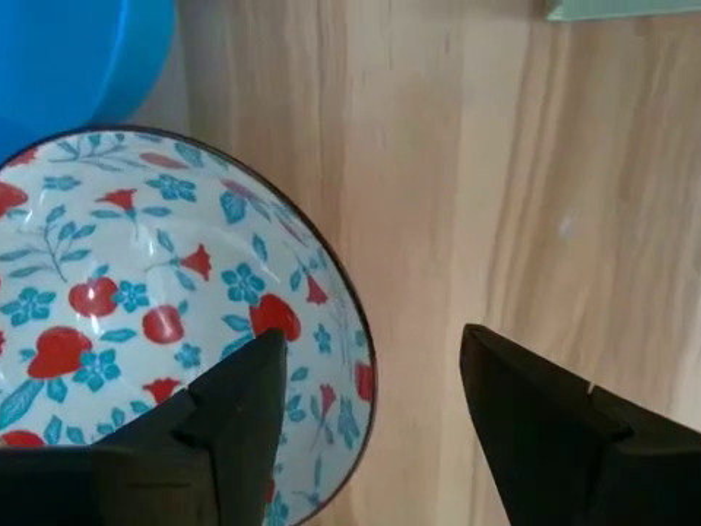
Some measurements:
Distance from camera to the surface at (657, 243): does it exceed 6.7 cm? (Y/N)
Y
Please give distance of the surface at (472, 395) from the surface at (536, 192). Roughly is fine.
distance from the surface at (472, 395) to the surface at (536, 192) is roughly 8 cm
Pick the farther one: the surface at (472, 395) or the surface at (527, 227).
Comparing the surface at (527, 227) and the surface at (472, 395), the more distant object is the surface at (527, 227).
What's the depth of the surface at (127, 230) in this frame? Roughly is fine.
Measured from the camera, the surface at (127, 230) is 15 cm away.
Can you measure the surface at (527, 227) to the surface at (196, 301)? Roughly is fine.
Straight-line distance, the surface at (527, 227) to the surface at (196, 301): 12 cm.
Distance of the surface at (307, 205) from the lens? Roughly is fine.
In camera coordinates, the surface at (307, 205) has a depth of 16 cm.
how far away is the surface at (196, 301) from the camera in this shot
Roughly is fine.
Looking through the camera, the surface at (196, 301) is about 17 cm away.
